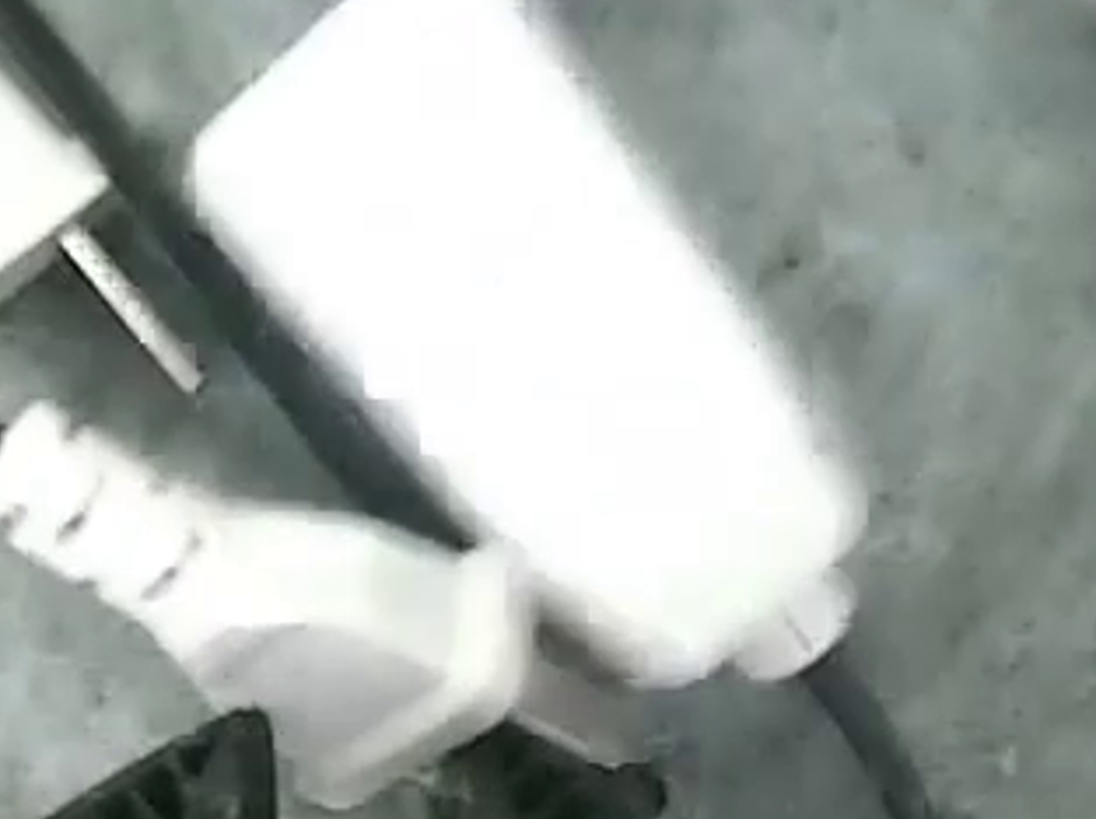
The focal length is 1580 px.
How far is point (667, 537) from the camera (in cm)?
12.2
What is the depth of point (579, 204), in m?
0.118
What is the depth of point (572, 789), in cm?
11.9
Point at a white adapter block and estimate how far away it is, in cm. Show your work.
Position in the image: (421, 180)
Opposite edges: (310, 37), (789, 636)
Size in pixels = √((789 - 310)² + (636 - 37)²) = 767 px
True size ≈ 6.0 cm
Distance from the camera = focal length × true size / size in pixels = 1580 × 6.0 / 767 = 12.4 cm
